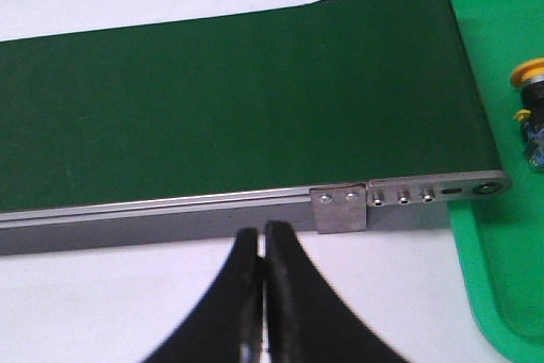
Up-down offset from the TCP line to the green tray at (529, 2), per the wrist camera? -> up 0.9 centimeters
i need the depth for the green tray at (529, 2) -> 45.0 centimeters
How big is the sideways gap from the hand to the green tray at (529, 2), and which way? -> right 22.4 centimeters
